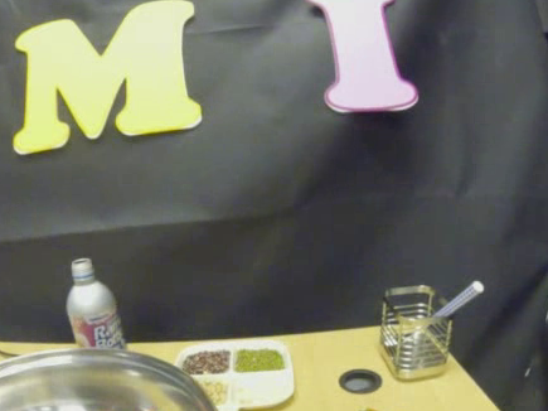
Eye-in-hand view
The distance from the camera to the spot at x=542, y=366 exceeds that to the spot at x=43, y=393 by 42.9 cm.
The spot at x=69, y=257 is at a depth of 69.5 cm.
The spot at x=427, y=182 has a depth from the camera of 71.2 cm.
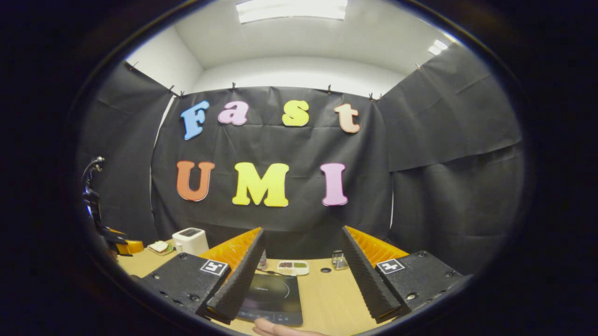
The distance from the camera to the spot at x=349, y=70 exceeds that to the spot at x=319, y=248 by 62.3 cm.
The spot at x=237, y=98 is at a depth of 103.8 cm.
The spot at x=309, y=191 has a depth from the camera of 95.9 cm.
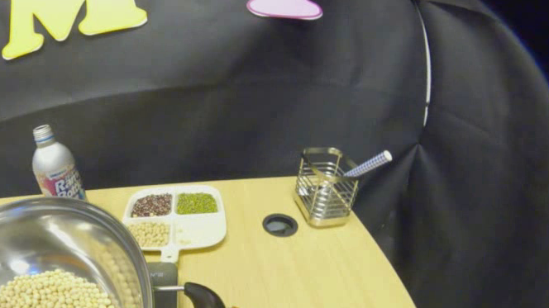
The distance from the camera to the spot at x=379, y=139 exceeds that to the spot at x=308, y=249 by 35.5 cm.
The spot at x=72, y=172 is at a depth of 30.2 cm.
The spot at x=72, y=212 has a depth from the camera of 17.9 cm.
